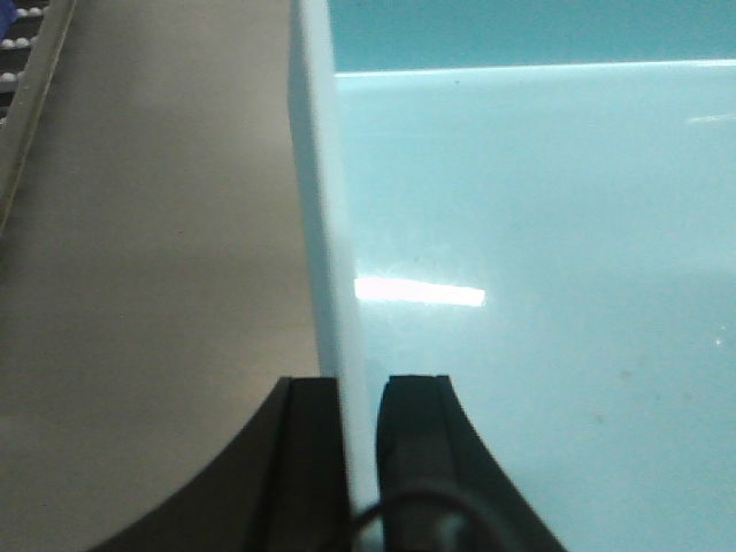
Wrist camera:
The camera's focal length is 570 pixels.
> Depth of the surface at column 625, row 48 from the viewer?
The depth is 23.8 centimeters.
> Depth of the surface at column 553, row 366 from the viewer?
The depth is 17.8 centimeters.
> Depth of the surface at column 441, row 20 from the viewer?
The depth is 19.2 centimeters.
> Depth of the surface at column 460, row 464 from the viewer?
The depth is 8.0 centimeters.
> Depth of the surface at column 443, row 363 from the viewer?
The depth is 17.3 centimeters.
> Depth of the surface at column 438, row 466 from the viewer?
The depth is 8.0 centimeters.
